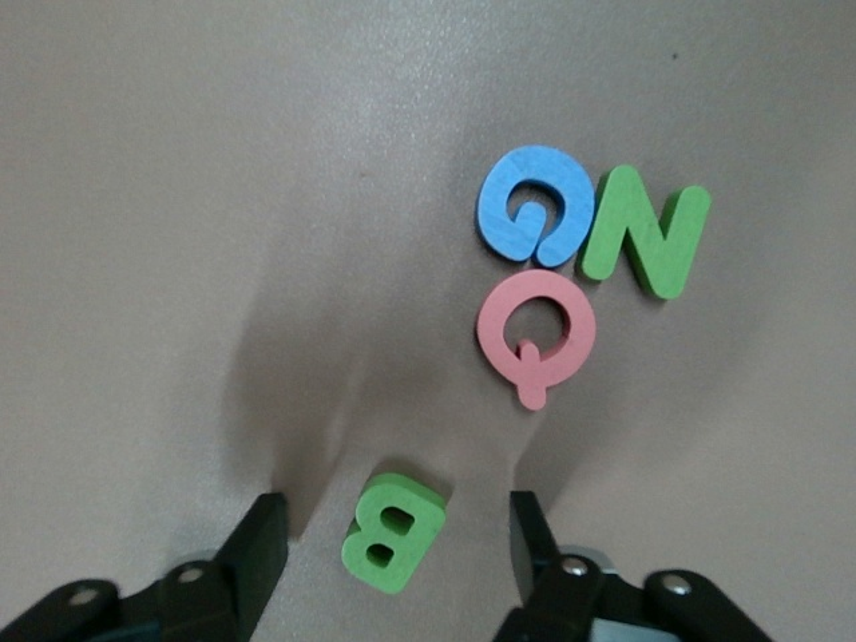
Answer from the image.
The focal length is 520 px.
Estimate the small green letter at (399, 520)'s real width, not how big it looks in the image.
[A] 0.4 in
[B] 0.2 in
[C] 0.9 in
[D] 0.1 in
C
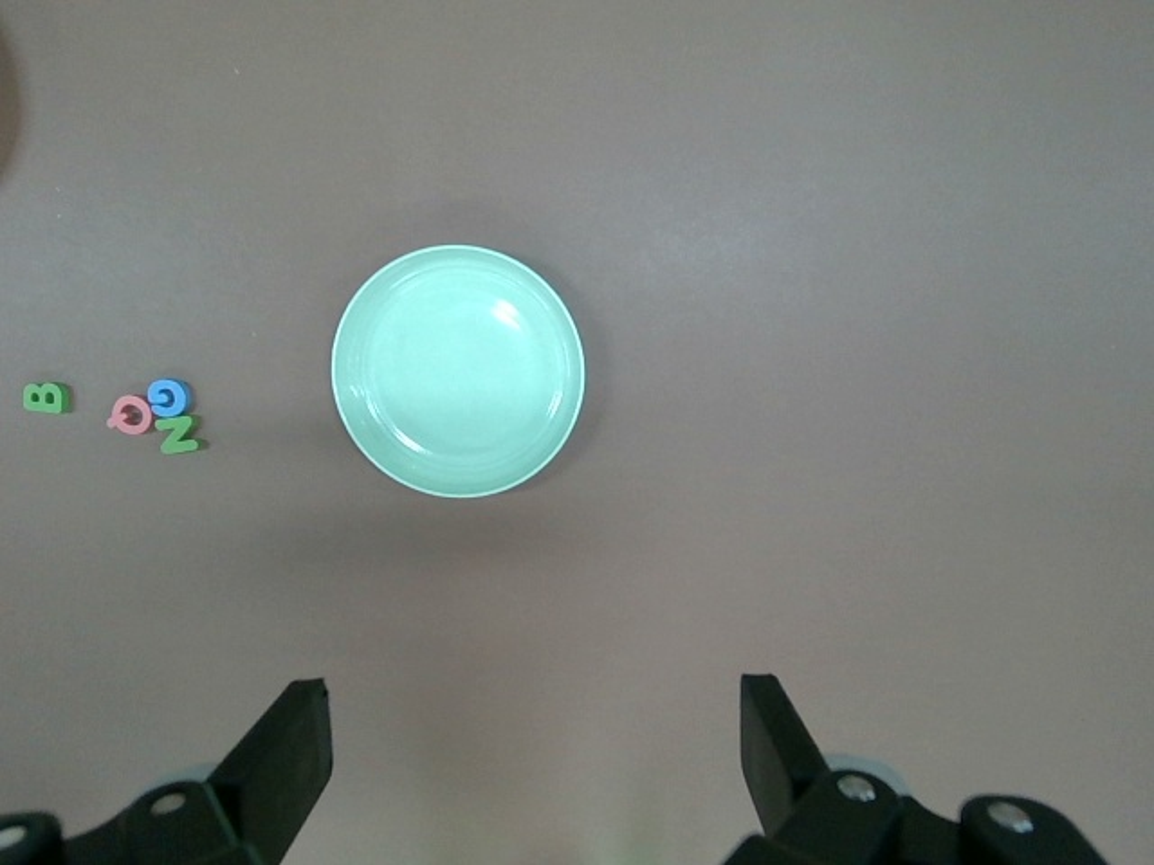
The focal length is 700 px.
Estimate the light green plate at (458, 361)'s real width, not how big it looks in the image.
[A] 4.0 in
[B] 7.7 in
B
